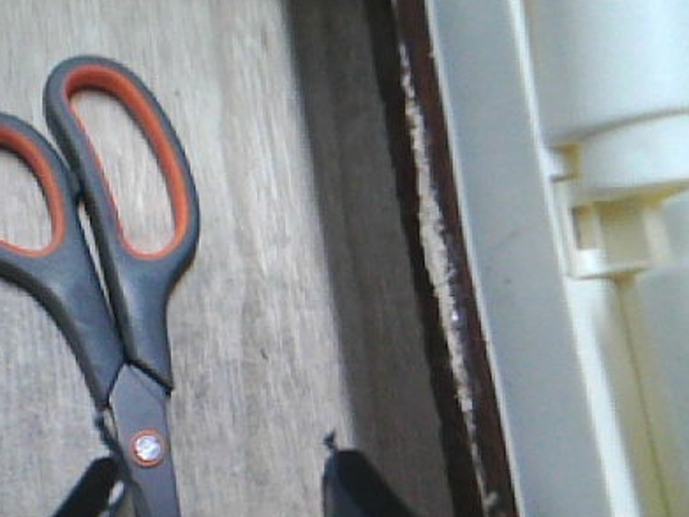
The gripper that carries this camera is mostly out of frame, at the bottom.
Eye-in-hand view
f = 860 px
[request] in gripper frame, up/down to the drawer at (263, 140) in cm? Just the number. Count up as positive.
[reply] 1.5
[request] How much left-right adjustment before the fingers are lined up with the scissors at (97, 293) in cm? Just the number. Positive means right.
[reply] -3.8
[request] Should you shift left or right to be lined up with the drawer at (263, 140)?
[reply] right
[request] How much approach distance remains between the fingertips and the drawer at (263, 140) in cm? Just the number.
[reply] 18.2
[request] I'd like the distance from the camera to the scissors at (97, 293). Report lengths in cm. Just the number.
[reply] 24.6
